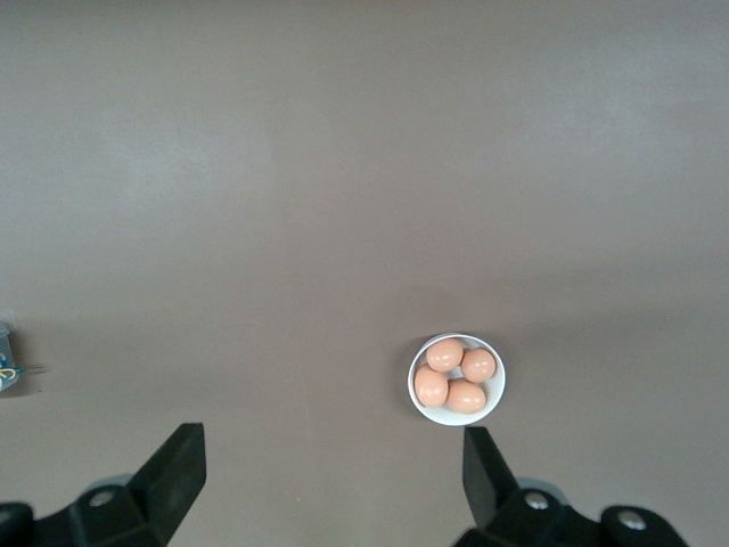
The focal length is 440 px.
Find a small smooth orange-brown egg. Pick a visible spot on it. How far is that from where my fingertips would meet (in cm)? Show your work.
Where the fingertips would meet: pixel (338, 435), depth ~ 16.4 cm
Small smooth orange-brown egg: pixel (480, 364), depth ~ 52.7 cm
Ahead = object depth - fingertip depth = 52.7 - 16.4 = 36.3 cm
Right of the fingertips ~ 14.6 cm
Down from the fingertips ~ 4.7 cm
Total distance = sqrt(ahead**2 + right**2 + down**2) = sqrt(36.3**2 + 14.6**2 + 4.7**2) = 39.4 cm
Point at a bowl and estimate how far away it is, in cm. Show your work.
Location: (441, 415)
Edge pixels: (408, 379), (505, 379)
Apparent span = 505 - 408 = 97 px
True span ~ 11.9 cm
Distance from the camera = focal length * true span / apparent span = 440 * 11.9 / 97 = 54.0 cm
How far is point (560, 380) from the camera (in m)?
0.577
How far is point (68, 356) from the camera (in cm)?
59.2
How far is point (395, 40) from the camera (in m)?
0.515
